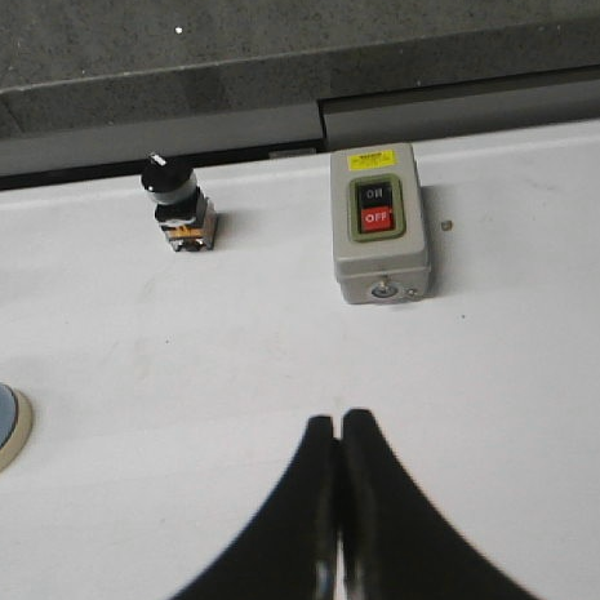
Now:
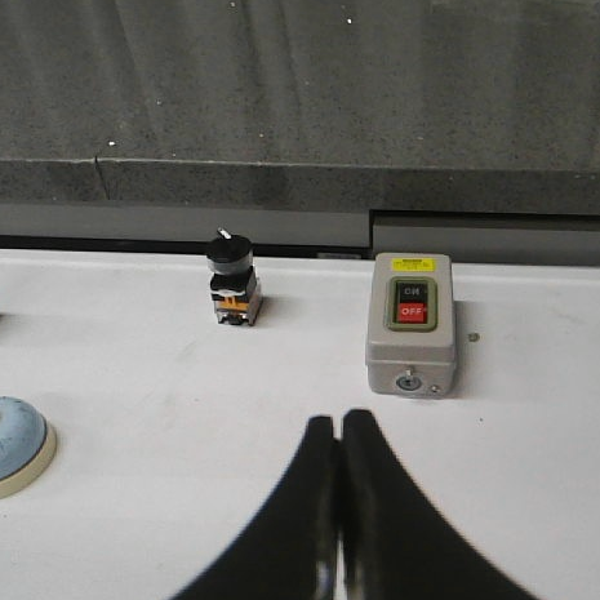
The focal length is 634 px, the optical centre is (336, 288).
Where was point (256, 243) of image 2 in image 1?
[198, 152]
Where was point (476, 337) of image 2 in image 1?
[450, 225]
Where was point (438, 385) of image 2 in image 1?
[414, 288]
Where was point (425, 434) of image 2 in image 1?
[407, 341]
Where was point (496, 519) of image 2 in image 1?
[488, 420]
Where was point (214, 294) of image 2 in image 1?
[163, 226]
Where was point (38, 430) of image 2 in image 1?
[6, 407]
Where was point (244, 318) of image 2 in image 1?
[201, 243]
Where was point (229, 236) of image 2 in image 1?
[163, 162]
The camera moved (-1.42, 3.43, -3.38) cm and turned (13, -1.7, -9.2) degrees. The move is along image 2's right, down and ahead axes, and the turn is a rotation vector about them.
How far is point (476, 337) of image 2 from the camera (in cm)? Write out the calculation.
In image 1: (450, 225)
Lens distortion: small
With the camera's turn undone = (450, 225) rotated by (-13, 1.7, 9.2) degrees = (467, 390)
Shift in y = 390 − 337 = 53 px
Pixels from centre = 390 − 288 = 102 px
Depth = (focal length × move down − pixels from centre × move ahead) ÷ shift = (634 × 3.43 − 102 × (-3.38)) ÷ 53 = (2174.62 − (-344.76)) ÷ 53 = 2519.38 ÷ 53 = 47.5 cm
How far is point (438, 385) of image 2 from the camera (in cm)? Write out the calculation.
In image 1: (414, 288)
Lens distortion: small
With the camera's turn undone = (414, 288) rotated by (-13, 1.7, 9.2) degrees = (423, 449)
Shift in y = 449 − 385 = 64 px
Pixels from centre = 449 − 288 = 161 px
Depth = (focal length × move down − pixels from centre × move ahead) ÷ shift = (634 × 3.43 − 161 × (-3.38)) ÷ 64 = (2174.62 − (-544.18)) ÷ 64 = 2718.8 ÷ 64 = 42.5 cm
